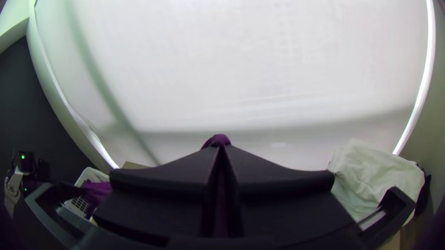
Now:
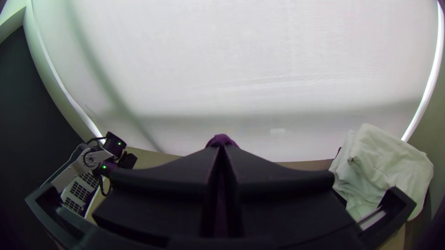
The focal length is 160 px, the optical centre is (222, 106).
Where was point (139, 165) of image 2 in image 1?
hidden
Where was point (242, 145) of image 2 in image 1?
hidden
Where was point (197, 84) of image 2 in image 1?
[194, 103]
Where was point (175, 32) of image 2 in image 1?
[173, 55]
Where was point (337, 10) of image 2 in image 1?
[324, 28]
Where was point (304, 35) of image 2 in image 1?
[292, 56]
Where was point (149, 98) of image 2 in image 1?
[150, 115]
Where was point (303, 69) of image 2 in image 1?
[293, 87]
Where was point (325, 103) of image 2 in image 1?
[316, 116]
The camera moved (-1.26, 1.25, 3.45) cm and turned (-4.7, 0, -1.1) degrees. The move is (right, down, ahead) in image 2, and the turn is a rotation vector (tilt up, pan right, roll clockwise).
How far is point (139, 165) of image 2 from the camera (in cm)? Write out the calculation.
Match in image 1: hidden, so can't triangulate
Depth by eye ≈ 59.1 cm
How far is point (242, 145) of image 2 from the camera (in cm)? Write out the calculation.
Match in image 1: hidden, so can't triangulate
Depth by eye ≈ 59.5 cm
